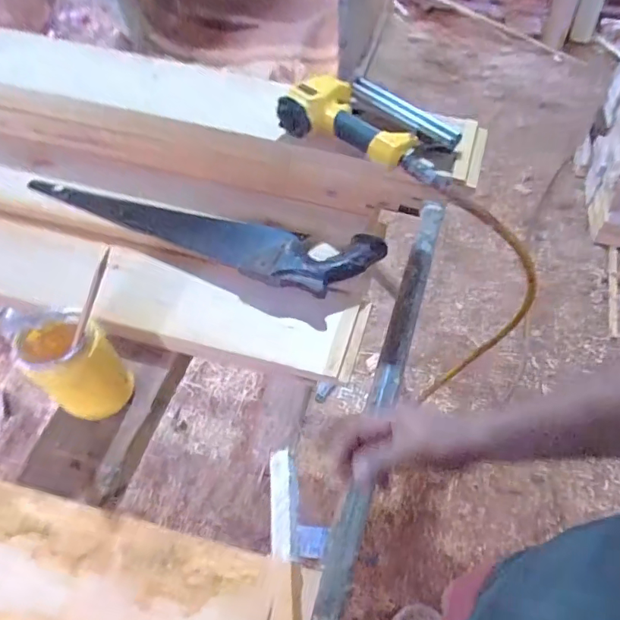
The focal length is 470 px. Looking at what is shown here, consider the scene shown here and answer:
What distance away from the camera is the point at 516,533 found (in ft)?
4.192

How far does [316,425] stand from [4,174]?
1.021 metres

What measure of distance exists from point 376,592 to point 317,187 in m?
1.072

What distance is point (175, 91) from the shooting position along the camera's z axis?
36.37 inches

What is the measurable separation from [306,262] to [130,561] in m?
0.441

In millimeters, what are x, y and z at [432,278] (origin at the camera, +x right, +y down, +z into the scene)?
(493, -118, 1855)

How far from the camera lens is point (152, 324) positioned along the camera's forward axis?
73.2 cm

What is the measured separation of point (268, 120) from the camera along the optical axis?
0.893 m

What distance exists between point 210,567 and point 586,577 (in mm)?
388

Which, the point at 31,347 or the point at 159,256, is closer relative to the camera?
the point at 31,347

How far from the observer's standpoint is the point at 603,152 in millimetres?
1737

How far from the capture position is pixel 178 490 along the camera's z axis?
1419 millimetres

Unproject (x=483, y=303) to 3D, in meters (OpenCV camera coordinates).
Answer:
(0.684, -0.023, 1.801)

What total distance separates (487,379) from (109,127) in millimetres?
1314

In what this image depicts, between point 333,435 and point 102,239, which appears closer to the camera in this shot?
point 102,239

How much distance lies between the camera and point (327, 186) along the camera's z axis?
31.43 inches

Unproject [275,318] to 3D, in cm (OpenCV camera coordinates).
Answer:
(-5.0, 1.6, 72.9)

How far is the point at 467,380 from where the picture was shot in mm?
1585

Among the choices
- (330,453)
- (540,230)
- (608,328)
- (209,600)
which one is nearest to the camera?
(209,600)

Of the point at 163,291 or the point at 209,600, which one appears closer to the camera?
the point at 209,600

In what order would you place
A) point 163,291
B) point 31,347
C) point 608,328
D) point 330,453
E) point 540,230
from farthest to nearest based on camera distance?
1. point 540,230
2. point 608,328
3. point 330,453
4. point 163,291
5. point 31,347

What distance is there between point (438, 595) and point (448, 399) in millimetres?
594

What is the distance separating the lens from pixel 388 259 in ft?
6.263
